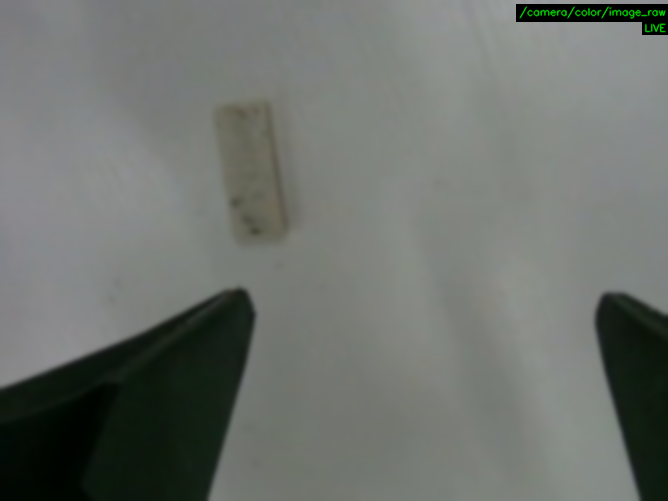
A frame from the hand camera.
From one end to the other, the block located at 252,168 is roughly 2.1 inches.
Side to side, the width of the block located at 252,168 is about 0.9 inches.
